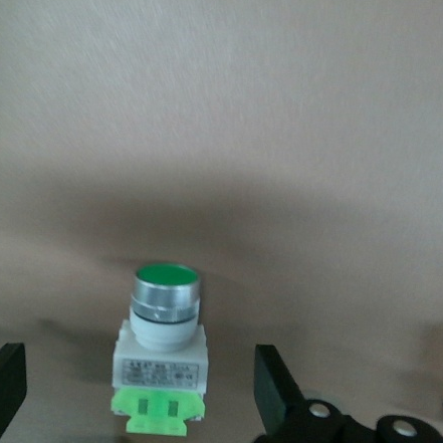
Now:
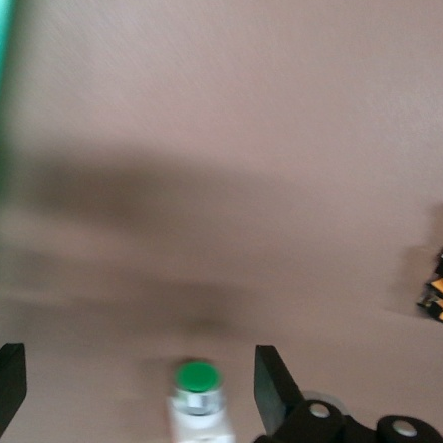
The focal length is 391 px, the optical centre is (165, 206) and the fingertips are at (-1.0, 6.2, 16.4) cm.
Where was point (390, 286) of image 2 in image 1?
[400, 375]
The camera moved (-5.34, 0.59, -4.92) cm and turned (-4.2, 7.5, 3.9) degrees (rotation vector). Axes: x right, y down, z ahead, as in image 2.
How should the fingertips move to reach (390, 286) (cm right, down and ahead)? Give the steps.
In image 1: (400, 375)
Lens distortion: small
Without the rotation = (400, 375) rotated by (4.2, -7.5, -3.9) degrees = (339, 319)
Parallax in x = 339 - 390 = -51 px
Pixels from centre = 339 - 165 = 174 px
Depth = (focal length * move right - pixels from centre * move ahead) / parallax = (391 * (-5.34) - 174 * (-4.92)) / (-51) = (-2087.94 - (-856.08)) / (-51) = -1231.86 / (-51) = 24.2 cm
Right of the camera = (x - centre x) * depth / focal length = (390 - 165) * 24.2 / 391 = 13.9 cm
Down from the camera = (y - centre y) * depth / focal length = (286 - 206) * 24.2 / 391 = 5.0 cm
From the fingertips = (right, down, depth) - fingertips = (13.9, 5.0, 24.2) - (-1.0, 6.2, 16.4) = (14.9, -1.2, 7.8) cm
If I closed now, would that point be between the fingertips? no
